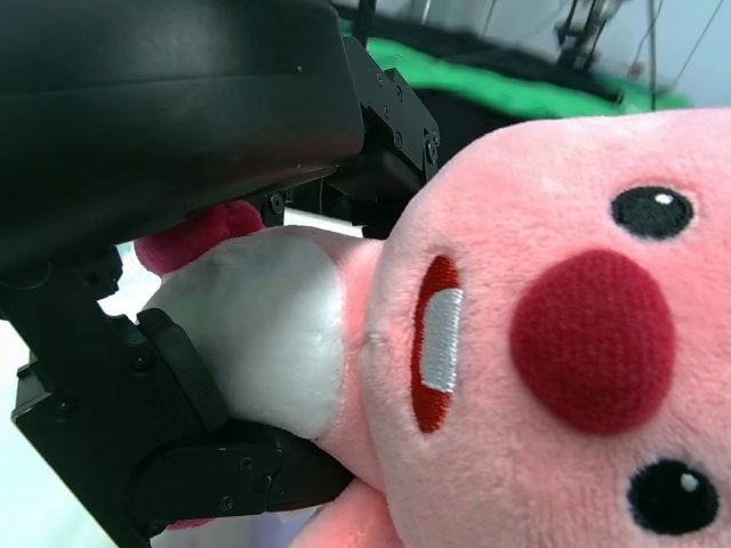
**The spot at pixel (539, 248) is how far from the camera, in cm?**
Maybe 6.9 centimeters.

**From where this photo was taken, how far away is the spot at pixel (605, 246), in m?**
Its depth is about 0.066 meters.

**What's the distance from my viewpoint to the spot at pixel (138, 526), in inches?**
The spot at pixel (138, 526) sits about 3.2 inches away.

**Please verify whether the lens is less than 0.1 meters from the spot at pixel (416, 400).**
yes

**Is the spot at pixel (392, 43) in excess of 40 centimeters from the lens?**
yes

